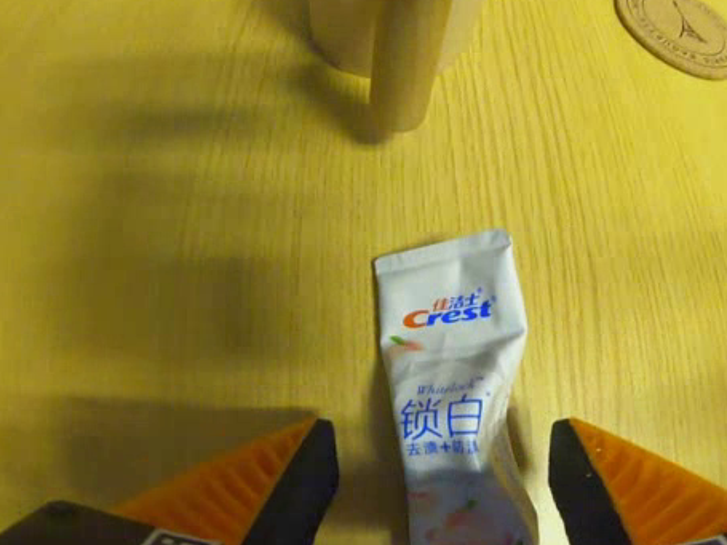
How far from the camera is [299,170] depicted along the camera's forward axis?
187 millimetres

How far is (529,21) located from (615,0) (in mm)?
69

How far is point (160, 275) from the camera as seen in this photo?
0.566 feet

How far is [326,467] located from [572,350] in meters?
0.095

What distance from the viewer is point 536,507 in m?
0.151

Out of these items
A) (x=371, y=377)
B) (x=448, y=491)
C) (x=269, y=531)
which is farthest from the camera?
(x=371, y=377)

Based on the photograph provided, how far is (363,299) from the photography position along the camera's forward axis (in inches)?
6.79

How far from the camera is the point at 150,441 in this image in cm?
15.4

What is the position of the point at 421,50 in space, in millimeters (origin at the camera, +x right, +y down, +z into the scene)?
(16, -75, 139)

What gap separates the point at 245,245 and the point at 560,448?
127 mm

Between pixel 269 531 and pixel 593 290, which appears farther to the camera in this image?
pixel 593 290

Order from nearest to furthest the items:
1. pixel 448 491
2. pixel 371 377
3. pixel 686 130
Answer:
pixel 448 491 < pixel 371 377 < pixel 686 130

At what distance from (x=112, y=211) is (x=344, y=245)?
0.299ft

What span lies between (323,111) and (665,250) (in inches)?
6.07

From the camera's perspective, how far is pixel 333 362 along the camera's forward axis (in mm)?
165

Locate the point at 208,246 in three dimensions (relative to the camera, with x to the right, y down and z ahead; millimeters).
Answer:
(-55, -9, 176)

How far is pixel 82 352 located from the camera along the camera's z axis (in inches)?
6.39

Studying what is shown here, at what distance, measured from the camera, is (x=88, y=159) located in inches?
7.31

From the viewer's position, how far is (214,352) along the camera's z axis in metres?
0.165

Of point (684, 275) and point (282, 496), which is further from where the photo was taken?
point (684, 275)

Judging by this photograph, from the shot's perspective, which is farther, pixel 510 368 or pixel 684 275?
pixel 684 275

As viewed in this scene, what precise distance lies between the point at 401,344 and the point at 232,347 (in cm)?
5.6

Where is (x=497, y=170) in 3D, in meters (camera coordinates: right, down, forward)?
(0.052, -0.045, 0.190)
